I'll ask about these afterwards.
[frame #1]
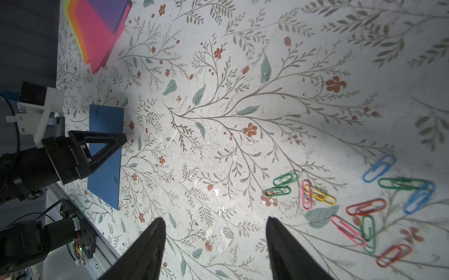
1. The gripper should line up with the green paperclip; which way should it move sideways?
right
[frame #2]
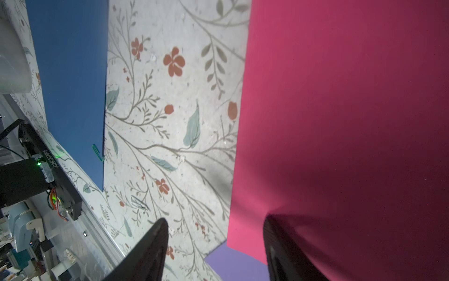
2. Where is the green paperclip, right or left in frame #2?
left
